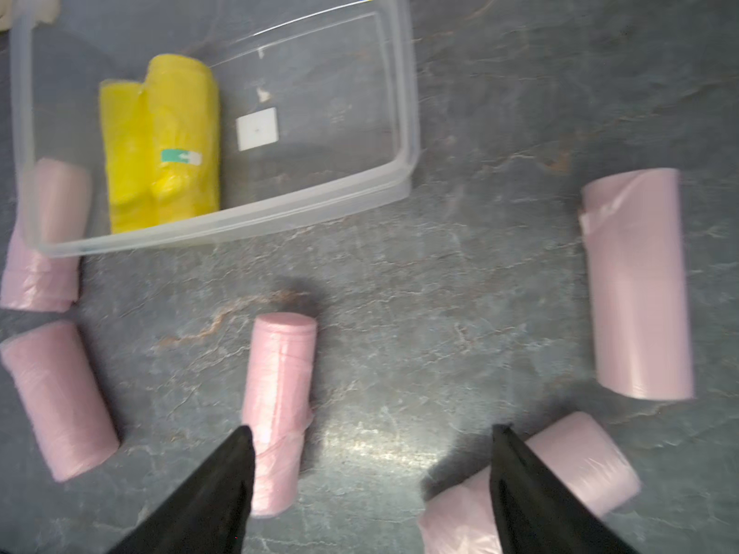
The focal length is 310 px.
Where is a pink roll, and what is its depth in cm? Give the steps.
Pixel: (41, 356)
Endpoints: (32, 330), (90, 469)
Size in the image = sqrt((90 - 32)**2 + (469 - 330)**2) = 151 px
Physical size ~ 13.5 cm
Depth = focal length * physical size / size in the image = 310 * 13.5 / 151 = 27.7 cm
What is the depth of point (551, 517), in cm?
6.5
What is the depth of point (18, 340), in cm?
29.1
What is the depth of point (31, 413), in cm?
28.5
